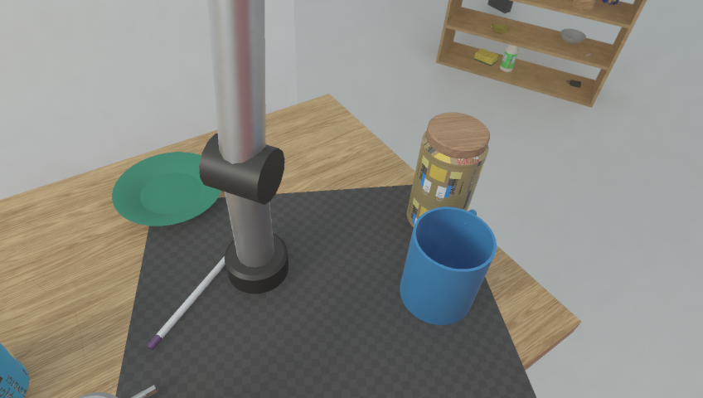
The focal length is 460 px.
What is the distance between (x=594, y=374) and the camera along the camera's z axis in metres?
1.193

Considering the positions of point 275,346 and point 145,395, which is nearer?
point 145,395

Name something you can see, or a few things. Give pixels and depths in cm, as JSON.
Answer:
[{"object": "plate", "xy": [163, 190], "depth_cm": 63.9}, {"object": "pen", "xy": [186, 305], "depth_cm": 51.2}, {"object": "jar", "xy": [448, 163], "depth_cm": 51.5}, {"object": "mug", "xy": [450, 248], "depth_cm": 55.1}]

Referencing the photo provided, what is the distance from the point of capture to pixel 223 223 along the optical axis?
608 millimetres

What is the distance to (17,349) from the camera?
18.68 inches

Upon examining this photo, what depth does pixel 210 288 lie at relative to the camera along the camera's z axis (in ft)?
1.763

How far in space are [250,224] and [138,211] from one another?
221 millimetres

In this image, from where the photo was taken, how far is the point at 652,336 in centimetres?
128.1

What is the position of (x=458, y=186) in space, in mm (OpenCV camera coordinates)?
(126, -15, 537)

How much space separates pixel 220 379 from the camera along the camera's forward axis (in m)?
0.464

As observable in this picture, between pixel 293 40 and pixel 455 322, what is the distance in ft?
2.066

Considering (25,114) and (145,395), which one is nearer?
(145,395)

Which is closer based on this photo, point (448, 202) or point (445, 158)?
point (445, 158)

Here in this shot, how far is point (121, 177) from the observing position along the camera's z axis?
63.5 cm

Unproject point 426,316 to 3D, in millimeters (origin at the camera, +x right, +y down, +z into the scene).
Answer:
(84, 132, 515)

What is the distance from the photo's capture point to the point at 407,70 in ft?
7.288

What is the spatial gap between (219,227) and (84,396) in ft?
0.992

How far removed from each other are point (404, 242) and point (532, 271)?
0.961 metres
